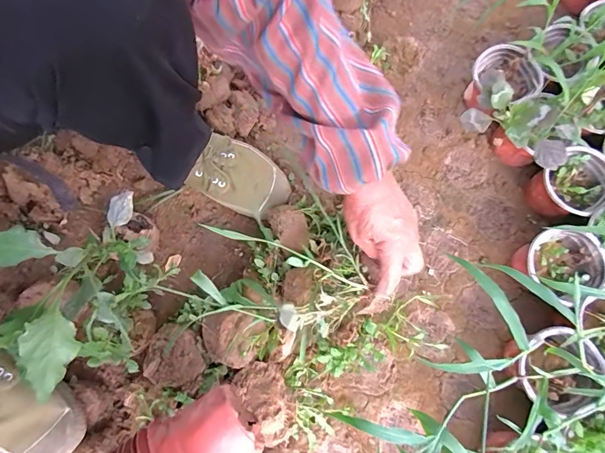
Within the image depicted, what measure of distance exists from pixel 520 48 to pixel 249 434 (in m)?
0.60

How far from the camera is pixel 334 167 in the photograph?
1.120ft

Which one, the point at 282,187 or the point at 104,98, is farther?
the point at 282,187

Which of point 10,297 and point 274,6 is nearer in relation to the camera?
point 274,6

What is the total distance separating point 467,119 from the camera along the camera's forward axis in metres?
0.45

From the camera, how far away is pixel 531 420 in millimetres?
420

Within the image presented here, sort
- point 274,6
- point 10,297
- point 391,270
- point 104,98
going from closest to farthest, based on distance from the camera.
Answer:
point 104,98 < point 274,6 < point 391,270 < point 10,297

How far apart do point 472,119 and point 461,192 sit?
150 mm

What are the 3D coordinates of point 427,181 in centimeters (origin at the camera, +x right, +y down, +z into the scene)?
(19.2, -6.9, 57.6)

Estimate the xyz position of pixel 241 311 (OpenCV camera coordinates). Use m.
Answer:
(-0.071, 0.098, 0.425)

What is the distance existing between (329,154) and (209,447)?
272mm

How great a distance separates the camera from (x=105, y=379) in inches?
19.10

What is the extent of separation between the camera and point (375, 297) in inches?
16.73

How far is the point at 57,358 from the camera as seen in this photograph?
282 mm

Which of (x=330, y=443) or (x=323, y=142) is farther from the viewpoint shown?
(x=330, y=443)

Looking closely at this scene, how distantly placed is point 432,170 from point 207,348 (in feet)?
1.36

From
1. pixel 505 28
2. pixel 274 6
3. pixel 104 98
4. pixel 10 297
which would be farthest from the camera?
pixel 505 28

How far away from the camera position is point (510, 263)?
1.784ft

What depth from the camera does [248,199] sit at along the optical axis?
513 mm

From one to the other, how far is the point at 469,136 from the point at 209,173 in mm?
403

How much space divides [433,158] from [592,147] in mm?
200

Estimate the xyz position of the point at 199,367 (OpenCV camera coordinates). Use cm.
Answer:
(-12.6, 17.2, 44.6)

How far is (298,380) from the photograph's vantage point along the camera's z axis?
0.49 metres
